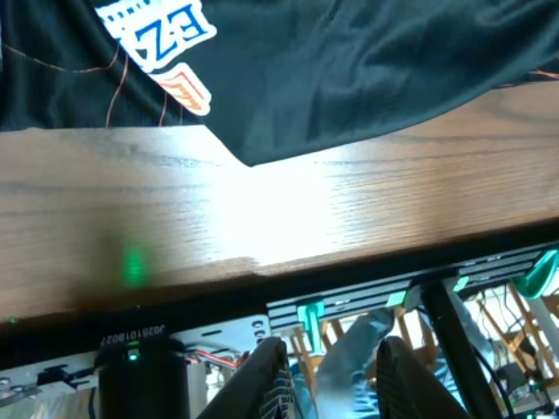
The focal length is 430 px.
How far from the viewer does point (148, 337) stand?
1.103 feet

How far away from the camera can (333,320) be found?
41.4 cm

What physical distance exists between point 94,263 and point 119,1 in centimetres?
19.8

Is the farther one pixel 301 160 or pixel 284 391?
pixel 301 160

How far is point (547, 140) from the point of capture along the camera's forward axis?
0.906 ft

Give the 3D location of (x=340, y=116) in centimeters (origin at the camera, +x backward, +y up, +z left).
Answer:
(-19.2, 4.2, -2.8)

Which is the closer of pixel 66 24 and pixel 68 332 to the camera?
pixel 66 24

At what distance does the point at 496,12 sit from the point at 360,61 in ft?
0.201

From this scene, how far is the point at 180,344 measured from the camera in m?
0.346

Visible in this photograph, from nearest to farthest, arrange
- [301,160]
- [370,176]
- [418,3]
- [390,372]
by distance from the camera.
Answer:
[390,372] < [418,3] < [301,160] < [370,176]

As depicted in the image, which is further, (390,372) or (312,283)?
(312,283)

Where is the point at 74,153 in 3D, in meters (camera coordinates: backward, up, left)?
(-0.219, 0.027, 0.097)

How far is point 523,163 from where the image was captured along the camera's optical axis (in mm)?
292

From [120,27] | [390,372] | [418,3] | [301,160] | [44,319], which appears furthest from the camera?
[44,319]

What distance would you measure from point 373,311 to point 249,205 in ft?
0.642

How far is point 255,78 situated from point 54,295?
0.757 ft

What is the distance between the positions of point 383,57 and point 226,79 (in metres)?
0.065

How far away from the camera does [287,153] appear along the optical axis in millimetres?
208

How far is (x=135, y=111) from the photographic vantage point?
0.657ft

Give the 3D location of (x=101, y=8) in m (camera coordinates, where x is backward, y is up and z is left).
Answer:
(-0.136, 0.061, 0.053)

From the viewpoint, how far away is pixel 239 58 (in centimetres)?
16.1

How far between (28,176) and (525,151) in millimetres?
300

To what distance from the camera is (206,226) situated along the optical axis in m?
0.283
